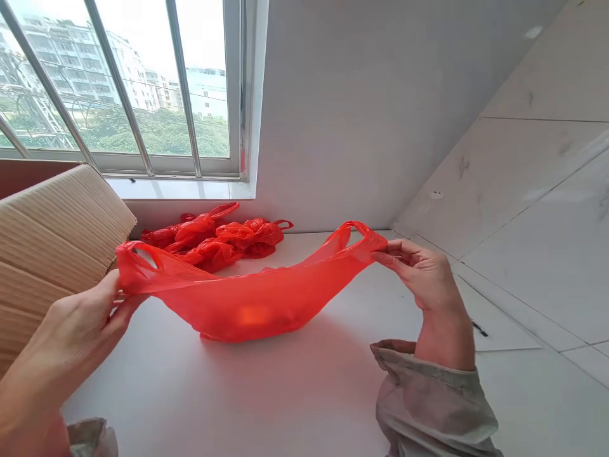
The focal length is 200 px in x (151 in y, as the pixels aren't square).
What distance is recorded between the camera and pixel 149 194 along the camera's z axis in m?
0.57

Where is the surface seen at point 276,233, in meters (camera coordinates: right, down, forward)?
(-0.071, 0.015, 0.497)

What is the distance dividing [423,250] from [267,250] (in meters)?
0.36

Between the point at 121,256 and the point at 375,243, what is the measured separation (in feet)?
0.88

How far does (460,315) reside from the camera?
0.750 feet

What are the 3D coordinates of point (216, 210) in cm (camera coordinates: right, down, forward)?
(-22.7, -6.0, 48.6)

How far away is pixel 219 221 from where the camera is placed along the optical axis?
49.8 cm

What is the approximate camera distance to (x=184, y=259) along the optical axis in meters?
0.38

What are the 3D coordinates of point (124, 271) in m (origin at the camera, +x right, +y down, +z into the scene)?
(-0.170, 0.054, 0.167)

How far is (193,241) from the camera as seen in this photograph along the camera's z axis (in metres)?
0.45

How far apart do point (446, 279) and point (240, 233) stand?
0.37 metres

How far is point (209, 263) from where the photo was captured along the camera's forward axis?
0.42 meters

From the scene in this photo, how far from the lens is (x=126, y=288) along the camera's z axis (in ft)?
0.57

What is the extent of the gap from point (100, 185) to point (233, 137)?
1.286 feet

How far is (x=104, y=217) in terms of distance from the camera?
279 millimetres

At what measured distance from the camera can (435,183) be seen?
0.62 m
